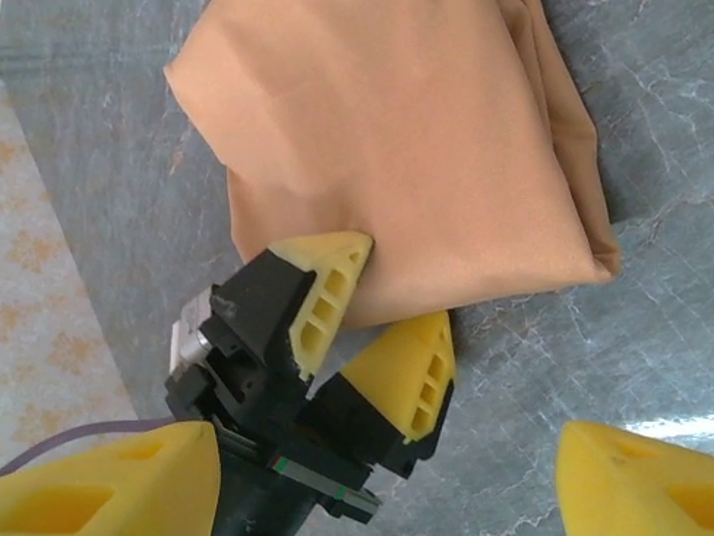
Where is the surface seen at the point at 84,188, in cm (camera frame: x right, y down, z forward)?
(-29.7, -8.7, 63.1)

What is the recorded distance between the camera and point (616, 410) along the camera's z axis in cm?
22.8

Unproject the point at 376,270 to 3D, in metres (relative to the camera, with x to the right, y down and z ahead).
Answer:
(0.009, 0.001, 0.249)

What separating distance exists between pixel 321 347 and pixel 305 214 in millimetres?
76

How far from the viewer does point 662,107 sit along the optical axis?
0.587ft

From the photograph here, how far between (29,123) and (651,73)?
2.425 feet

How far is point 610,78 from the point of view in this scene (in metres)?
0.188

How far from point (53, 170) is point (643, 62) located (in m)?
0.693

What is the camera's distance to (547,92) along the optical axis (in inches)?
7.73

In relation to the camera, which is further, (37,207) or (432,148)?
(37,207)

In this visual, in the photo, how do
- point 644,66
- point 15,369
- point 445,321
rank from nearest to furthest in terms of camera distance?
1. point 644,66
2. point 445,321
3. point 15,369

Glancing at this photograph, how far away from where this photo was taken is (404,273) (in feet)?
0.782

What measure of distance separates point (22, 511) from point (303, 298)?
0.475 ft

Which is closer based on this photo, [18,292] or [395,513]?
[395,513]

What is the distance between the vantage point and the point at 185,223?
47.0 centimetres

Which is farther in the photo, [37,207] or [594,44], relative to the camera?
[37,207]

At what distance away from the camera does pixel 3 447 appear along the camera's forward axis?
0.703 meters

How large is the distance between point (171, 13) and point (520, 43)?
0.931 ft

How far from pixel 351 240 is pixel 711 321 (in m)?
0.135

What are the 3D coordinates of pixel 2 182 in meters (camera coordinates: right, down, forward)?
(-0.467, -0.113, 0.765)

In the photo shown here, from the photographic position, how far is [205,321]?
23.3 centimetres

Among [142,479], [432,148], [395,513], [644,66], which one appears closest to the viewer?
[142,479]

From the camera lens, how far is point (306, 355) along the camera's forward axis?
0.216 metres
